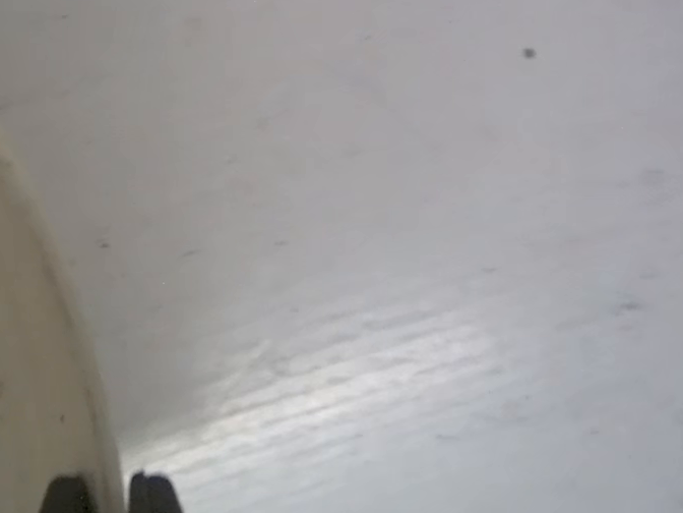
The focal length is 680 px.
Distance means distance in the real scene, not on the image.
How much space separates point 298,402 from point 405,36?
2.52 inches

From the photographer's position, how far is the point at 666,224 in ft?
0.51

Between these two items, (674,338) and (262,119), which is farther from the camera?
(674,338)

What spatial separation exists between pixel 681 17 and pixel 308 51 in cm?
7.1

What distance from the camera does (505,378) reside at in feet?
0.49

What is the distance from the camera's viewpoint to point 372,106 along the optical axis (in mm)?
126

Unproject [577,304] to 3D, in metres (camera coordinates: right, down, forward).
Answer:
(0.040, 0.007, 0.151)

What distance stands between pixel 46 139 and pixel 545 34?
0.297ft

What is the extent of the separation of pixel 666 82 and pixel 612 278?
3.5 centimetres

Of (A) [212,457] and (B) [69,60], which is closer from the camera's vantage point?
(B) [69,60]

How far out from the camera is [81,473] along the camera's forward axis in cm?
10.6

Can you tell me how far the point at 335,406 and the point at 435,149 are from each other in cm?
4.7

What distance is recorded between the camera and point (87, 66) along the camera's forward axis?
10.4 cm

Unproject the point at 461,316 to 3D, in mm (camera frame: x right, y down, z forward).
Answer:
(19, 9, 142)

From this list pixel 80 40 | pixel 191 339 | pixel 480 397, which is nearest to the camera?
pixel 80 40

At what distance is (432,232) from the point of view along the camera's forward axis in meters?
0.14

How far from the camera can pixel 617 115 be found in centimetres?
14.5

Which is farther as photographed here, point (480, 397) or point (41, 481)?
point (480, 397)

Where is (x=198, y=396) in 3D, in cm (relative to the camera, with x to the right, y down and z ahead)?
(-2.6, 2.3, 12.6)

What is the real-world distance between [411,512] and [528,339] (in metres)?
0.04

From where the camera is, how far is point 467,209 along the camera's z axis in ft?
0.45

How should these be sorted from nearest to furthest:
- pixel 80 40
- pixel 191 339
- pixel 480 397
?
pixel 80 40
pixel 191 339
pixel 480 397

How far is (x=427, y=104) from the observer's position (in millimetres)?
130
